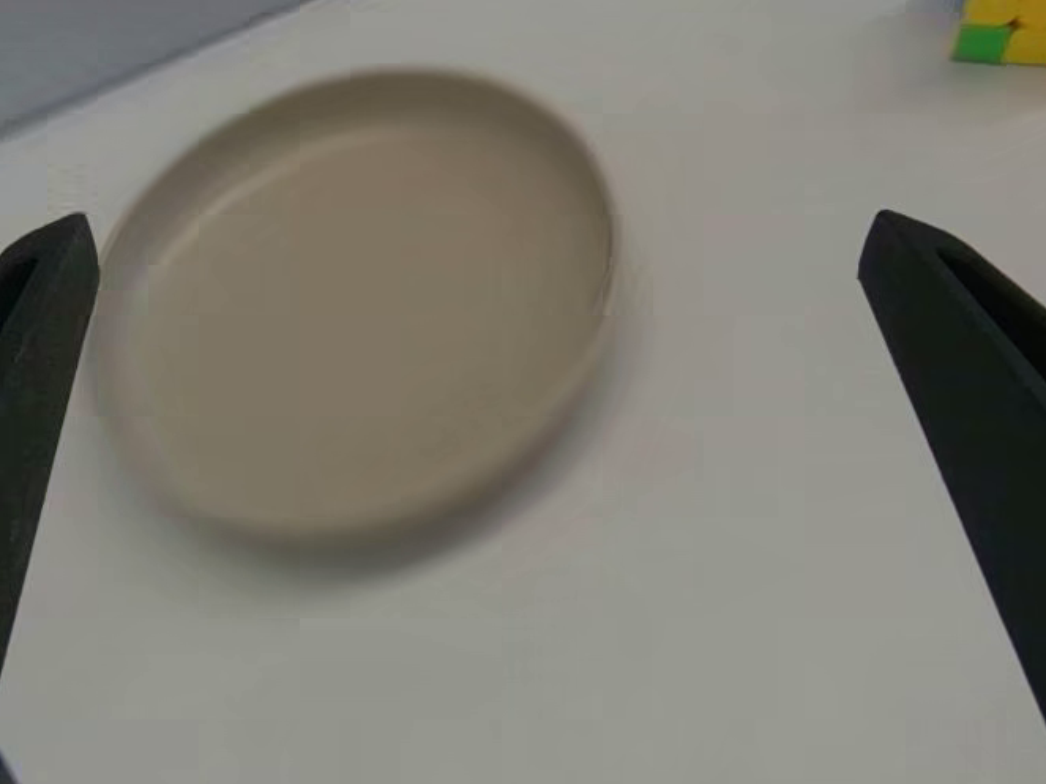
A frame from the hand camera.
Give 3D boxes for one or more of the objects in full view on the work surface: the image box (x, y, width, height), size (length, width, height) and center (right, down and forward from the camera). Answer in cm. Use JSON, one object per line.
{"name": "beige plate", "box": [93, 69, 524, 472], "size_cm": [20.0, 20.0, 2.4], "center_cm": [-6.9, -4.0, 39.1]}

